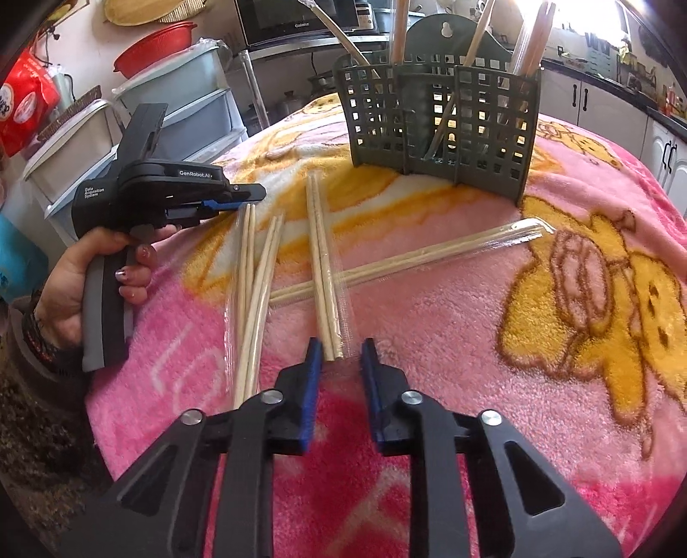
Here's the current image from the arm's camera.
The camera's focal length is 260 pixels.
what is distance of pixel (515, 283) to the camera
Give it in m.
0.128 metres
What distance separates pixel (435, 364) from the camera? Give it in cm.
11.1 centimetres
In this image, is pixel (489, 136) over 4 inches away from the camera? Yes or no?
yes
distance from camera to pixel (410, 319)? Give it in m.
0.129 metres
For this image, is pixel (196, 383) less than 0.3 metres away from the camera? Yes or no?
yes
